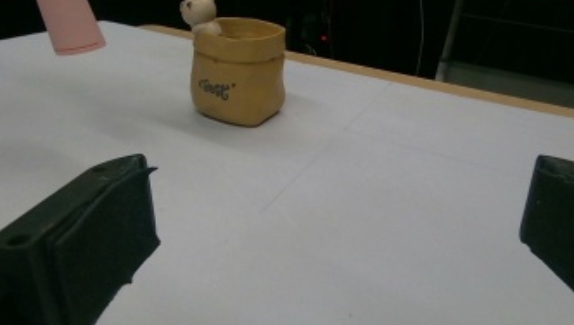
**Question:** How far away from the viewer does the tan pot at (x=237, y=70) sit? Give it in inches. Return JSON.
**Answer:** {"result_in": 11.9}

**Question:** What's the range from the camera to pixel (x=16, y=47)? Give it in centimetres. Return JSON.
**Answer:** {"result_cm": 50.7}

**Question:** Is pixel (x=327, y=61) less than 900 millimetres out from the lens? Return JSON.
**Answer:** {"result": true}

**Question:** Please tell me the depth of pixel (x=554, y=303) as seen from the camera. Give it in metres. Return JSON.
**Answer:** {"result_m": 0.176}

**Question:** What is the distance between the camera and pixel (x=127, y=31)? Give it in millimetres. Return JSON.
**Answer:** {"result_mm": 591}

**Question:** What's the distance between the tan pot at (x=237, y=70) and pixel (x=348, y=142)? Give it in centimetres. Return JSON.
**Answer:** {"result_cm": 10.7}

